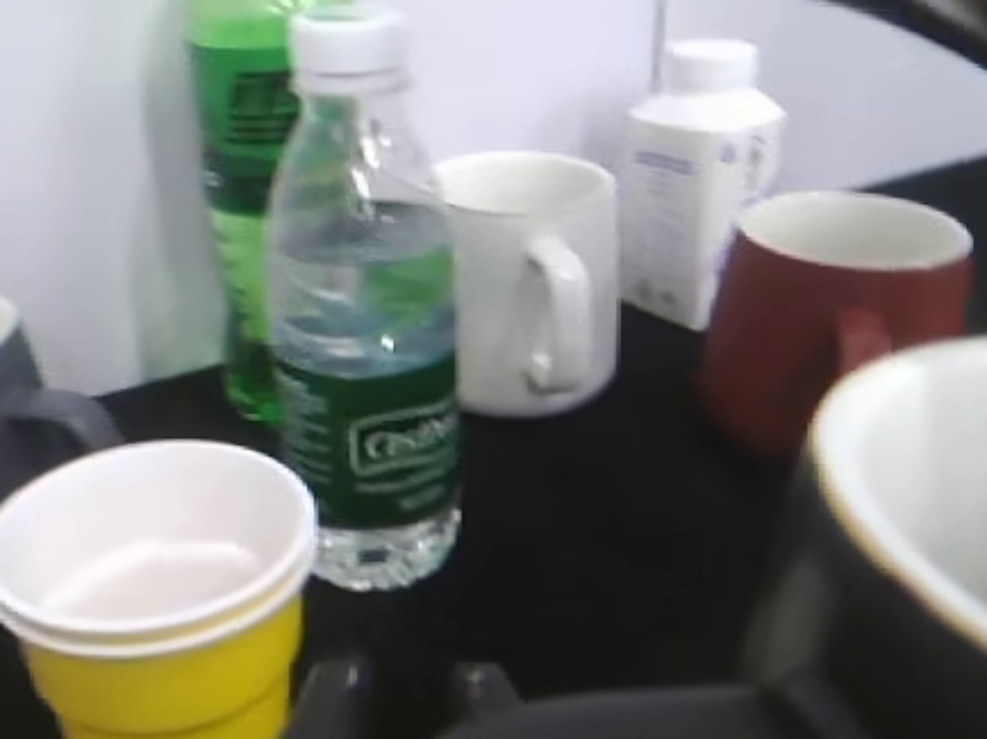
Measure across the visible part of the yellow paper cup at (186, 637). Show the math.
Physical span ≈ 5.9 cm
Opposite edges: (46, 702), (304, 583)
Span in pixels = √((304 − 46)² + (702 − 583)²) = 284 px
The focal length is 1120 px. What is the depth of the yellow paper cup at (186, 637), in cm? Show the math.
Depth = focal length × physical span ÷ span in pixels = 1120 × 5.9 ÷ 284 = 23.3 cm
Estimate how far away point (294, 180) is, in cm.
31.5
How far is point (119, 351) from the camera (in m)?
0.483
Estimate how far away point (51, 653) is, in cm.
22.3
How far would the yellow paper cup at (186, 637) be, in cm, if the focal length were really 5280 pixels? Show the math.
Depth = focal length × physical span ÷ span in pixels = 5280 × 5.9 ÷ 284 = 109.7 cm
